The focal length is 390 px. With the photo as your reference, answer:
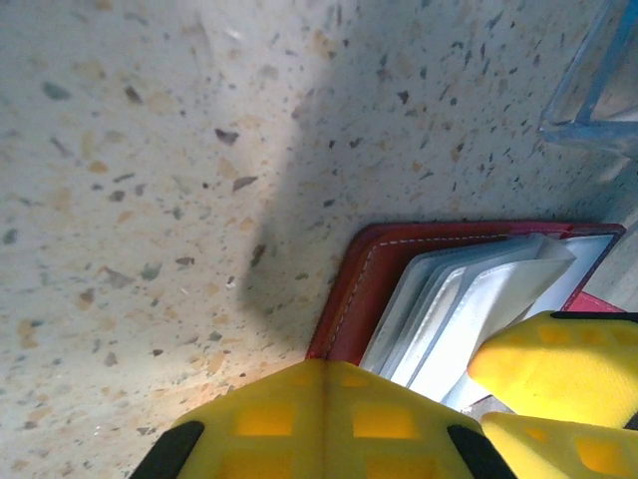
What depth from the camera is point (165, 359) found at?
0.066 meters

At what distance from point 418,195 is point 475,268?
2.3cm

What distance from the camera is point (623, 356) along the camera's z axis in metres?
0.125

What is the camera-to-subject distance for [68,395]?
5.9 cm

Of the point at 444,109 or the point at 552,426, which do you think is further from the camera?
the point at 552,426

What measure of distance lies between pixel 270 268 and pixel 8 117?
0.042 m

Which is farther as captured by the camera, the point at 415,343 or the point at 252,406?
the point at 415,343

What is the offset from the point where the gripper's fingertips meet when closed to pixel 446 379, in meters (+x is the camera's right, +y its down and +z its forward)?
(0.043, 0.015, 0.042)

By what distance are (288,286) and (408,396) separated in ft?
0.098

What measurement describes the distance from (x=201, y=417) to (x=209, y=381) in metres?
0.013

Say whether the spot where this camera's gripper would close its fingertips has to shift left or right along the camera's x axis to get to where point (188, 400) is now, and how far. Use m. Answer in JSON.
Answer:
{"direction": "left", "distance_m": 0.027}

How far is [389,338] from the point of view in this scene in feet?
0.307

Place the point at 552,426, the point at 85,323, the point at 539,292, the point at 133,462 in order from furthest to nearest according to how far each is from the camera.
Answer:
1. the point at 539,292
2. the point at 552,426
3. the point at 133,462
4. the point at 85,323

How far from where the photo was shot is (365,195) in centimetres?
7.2

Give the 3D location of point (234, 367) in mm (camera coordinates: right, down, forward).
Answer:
(-17, 26, 79)

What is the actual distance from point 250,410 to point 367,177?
0.047 metres

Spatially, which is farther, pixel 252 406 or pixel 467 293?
pixel 467 293

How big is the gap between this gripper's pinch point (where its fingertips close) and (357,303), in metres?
0.023

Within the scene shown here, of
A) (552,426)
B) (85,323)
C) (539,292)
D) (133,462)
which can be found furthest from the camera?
(539,292)

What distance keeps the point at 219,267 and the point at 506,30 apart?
66 mm

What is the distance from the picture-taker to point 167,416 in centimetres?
7.5

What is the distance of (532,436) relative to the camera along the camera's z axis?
10.3cm

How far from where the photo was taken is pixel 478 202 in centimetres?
9.8

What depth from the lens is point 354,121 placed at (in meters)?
0.061

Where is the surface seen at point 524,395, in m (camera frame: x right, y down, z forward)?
(0.075, 0.057, 0.140)

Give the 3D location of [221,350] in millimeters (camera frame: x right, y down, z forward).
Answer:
(-18, 21, 73)

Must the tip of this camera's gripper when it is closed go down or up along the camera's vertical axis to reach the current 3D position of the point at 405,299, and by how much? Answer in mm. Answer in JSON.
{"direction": "up", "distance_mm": 21}
